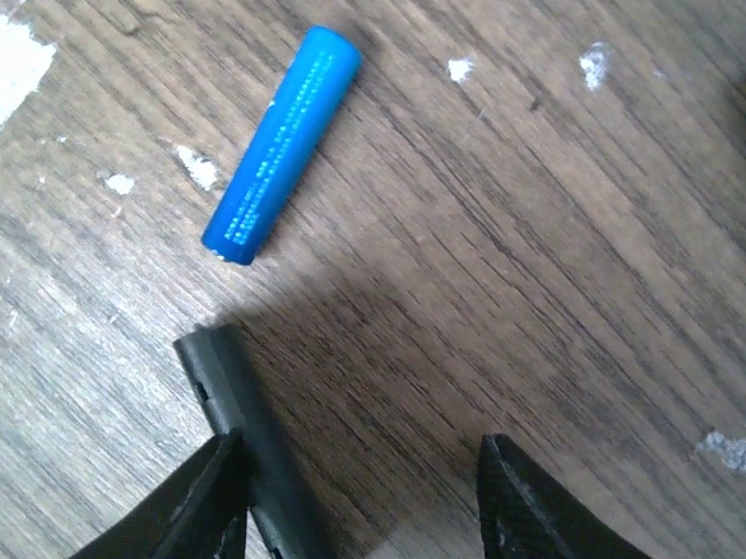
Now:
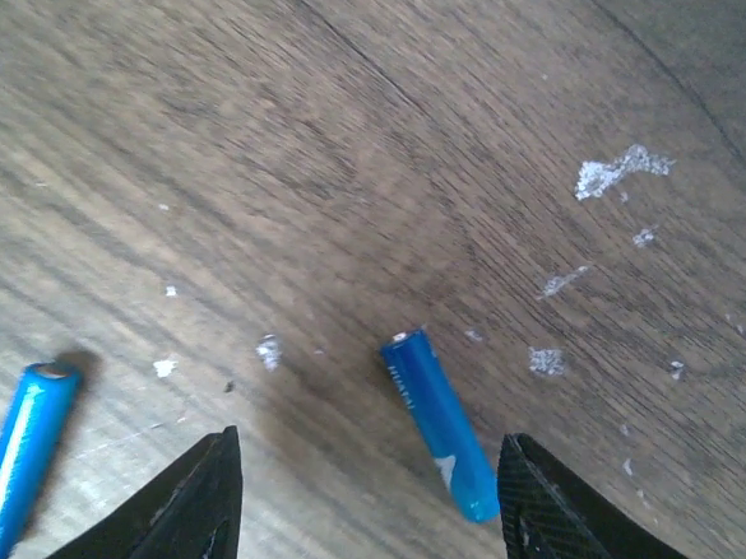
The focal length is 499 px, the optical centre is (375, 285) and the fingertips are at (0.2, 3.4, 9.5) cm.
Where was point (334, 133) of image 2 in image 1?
out of view
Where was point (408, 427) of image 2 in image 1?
out of view
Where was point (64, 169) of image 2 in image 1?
out of view
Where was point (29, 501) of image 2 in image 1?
[282, 201]
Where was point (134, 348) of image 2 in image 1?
[426, 39]
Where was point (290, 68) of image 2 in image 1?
out of view
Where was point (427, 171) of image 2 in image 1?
out of view
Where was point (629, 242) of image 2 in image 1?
out of view
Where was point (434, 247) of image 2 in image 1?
out of view
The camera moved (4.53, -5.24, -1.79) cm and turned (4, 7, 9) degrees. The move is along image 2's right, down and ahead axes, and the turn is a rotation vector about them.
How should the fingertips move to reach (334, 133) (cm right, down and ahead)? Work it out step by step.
In image 1: out of view, so can't triangulate
Estimated depth ≈ 11.0 cm
Right of the camera = (x - centre x) · depth / focal length = (334 - 375) · 11.0 / 499 = -0.9 cm
Down from the camera = (y - centre y) · depth / focal length = (133 - 285) · 11.0 / 499 = -3.4 cm
Offset = (right, down, depth) - fingertips = (-0.9, -3.4, 11.0) - (0.2, 3.4, 9.5) = (-1.1, -6.8, 1.5) cm
Is that point where the fingertips would close? no
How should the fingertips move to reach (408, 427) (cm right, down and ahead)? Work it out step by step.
In image 1: out of view, so can't triangulate
Estimated depth ≈ 11.4 cm
Right of the camera = (x - centre x) · depth / focal length = (408 - 375) · 11.4 / 499 = 0.8 cm
Down from the camera = (y - centre y) · depth / focal length = (427 - 285) · 11.4 / 499 = 3.2 cm
Offset = (right, down, depth) - fingertips = (0.8, 3.2, 11.4) - (0.2, 3.4, 9.5) = (0.6, -0.2, 1.9) cm
Is that point where the fingertips would close? no
